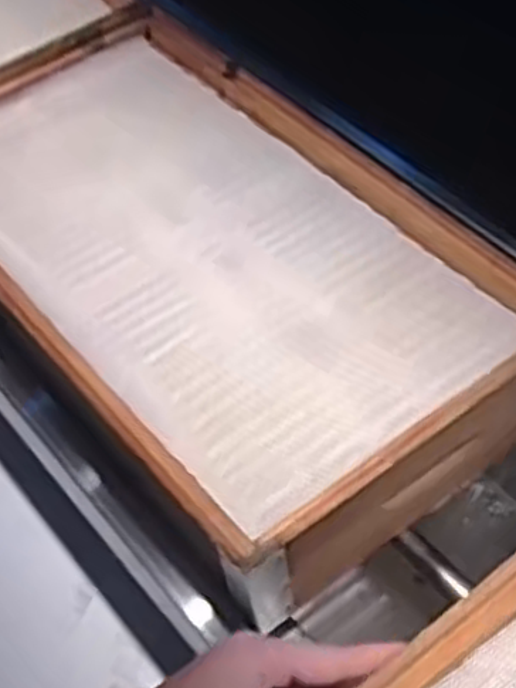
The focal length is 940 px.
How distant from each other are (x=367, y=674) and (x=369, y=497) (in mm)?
187

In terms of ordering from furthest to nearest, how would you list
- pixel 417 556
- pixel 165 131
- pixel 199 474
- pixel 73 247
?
pixel 165 131, pixel 73 247, pixel 417 556, pixel 199 474

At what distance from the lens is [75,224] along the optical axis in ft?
2.658

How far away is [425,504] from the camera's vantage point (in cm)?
66.2

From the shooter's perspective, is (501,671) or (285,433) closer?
(501,671)

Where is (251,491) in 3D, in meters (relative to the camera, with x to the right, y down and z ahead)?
(-0.004, 0.097, 0.616)

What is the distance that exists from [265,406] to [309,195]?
0.215m

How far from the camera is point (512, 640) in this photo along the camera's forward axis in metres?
0.447

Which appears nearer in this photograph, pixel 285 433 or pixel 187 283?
pixel 285 433

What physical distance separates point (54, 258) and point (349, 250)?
0.238m

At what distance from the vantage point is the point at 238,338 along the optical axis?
712mm

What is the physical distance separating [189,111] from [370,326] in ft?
0.983

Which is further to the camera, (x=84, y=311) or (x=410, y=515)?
(x=84, y=311)

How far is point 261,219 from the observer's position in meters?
0.795

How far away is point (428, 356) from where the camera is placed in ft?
2.228

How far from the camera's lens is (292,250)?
2.524 ft

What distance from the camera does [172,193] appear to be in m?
0.823

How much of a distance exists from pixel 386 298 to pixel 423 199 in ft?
0.319

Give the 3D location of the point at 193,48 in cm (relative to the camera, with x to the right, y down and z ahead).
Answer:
(-5.9, -27.3, 93.6)

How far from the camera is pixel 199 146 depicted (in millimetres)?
853

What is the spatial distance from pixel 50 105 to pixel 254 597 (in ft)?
1.775

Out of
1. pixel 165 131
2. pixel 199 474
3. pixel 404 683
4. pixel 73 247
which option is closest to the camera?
pixel 404 683

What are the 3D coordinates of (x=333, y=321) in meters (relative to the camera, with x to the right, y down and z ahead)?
(0.057, -0.016, 0.713)
